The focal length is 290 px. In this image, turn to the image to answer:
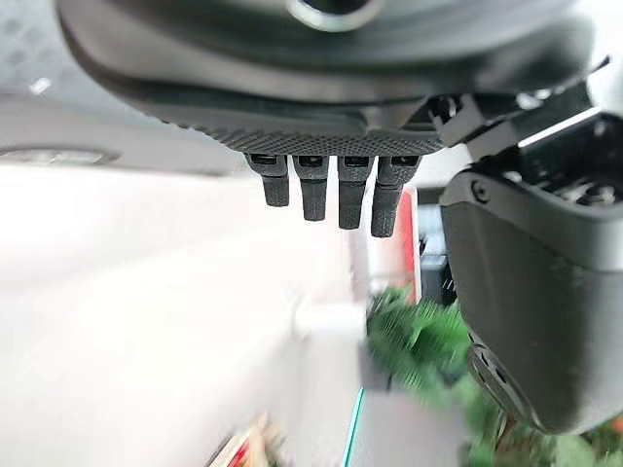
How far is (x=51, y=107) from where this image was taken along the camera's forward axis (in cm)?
17.7

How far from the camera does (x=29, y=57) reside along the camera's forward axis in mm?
149

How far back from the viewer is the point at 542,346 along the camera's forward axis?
0.063 meters

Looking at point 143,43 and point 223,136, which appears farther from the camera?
point 223,136

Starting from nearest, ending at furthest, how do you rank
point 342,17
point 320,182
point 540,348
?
point 342,17
point 540,348
point 320,182

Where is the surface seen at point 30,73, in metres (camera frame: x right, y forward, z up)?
(-0.161, 0.156, 0.093)

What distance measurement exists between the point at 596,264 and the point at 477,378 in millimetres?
63

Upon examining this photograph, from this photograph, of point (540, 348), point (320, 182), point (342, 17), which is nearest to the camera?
point (342, 17)

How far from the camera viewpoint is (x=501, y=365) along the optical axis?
75mm

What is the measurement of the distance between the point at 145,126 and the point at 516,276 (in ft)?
0.761

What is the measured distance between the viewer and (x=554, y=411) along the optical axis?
65 millimetres

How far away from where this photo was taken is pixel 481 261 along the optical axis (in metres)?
0.068

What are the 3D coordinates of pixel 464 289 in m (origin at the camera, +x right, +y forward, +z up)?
(0.037, 0.079, -0.012)

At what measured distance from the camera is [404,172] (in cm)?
12.9

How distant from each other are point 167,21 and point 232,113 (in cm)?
1.9

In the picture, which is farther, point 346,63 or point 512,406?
point 512,406

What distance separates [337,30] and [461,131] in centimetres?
3.2

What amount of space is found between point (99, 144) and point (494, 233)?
0.938 feet

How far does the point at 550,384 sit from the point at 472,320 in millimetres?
22

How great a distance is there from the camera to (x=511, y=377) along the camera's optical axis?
0.073 metres

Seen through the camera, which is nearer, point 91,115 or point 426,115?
point 426,115

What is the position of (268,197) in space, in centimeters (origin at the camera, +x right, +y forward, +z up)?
(-3.3, 16.7, 2.6)

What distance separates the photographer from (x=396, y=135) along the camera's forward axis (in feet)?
0.260
